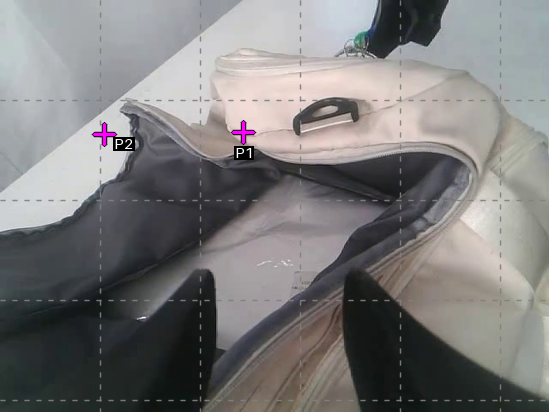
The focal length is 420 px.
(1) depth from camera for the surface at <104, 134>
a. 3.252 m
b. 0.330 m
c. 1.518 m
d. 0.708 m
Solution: d
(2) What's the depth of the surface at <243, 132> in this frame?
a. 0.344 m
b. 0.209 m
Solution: a
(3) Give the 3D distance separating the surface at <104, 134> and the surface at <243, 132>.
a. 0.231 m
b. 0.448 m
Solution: b
